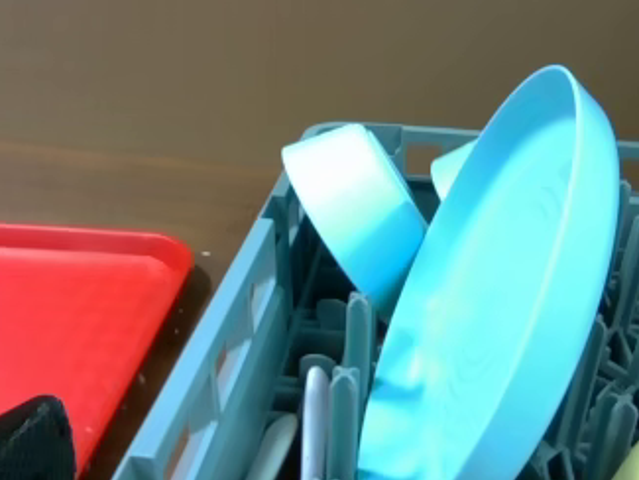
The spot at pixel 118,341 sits 41.2 cm from the camera.
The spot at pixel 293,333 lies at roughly 39.0 cm from the camera.
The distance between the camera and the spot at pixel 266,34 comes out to 58.9 cm.
